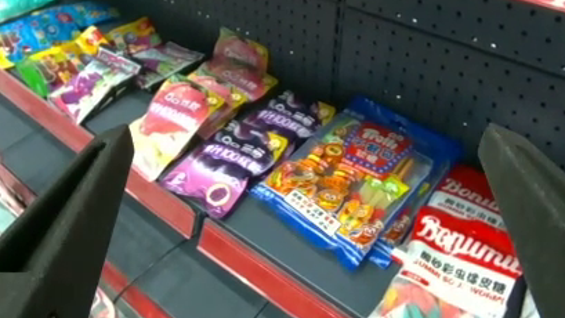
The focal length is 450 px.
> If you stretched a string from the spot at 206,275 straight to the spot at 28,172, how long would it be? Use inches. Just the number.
23.9
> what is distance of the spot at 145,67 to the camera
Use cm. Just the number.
80.1
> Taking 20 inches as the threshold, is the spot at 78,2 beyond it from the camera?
Yes
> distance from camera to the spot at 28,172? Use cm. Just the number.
120.6
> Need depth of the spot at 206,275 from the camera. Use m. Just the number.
0.977
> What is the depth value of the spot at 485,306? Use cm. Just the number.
45.8
